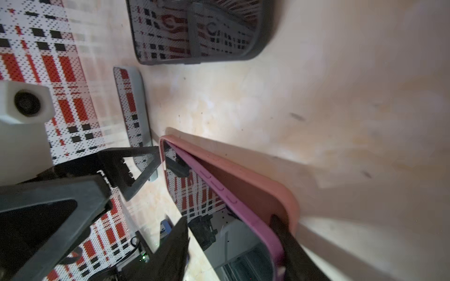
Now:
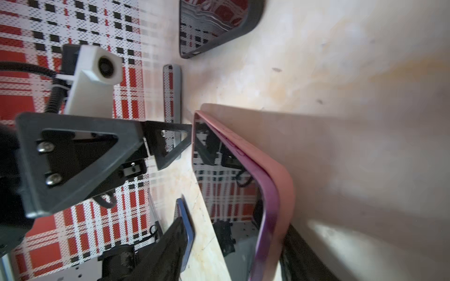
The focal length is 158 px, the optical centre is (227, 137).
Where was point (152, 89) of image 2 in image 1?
[100, 87]
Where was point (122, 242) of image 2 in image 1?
[100, 258]
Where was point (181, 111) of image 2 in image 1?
[149, 122]
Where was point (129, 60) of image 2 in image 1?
[56, 45]
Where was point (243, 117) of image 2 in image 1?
[246, 159]
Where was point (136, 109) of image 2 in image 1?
[83, 109]
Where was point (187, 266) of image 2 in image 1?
out of view
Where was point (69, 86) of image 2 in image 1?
out of view
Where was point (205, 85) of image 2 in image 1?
[182, 103]
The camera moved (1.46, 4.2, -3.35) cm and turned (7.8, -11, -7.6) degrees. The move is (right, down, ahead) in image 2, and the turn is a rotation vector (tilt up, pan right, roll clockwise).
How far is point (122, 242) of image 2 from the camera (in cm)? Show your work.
Same point in image 1: (100, 258)
Lens distortion: small, but non-square pixels can throw off triangulation
Depth by eye ≈ 68.5 cm
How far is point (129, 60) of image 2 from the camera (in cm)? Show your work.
Same point in image 1: (56, 45)
Lens distortion: small, but non-square pixels can throw off triangulation
Depth by eye ≈ 60.7 cm
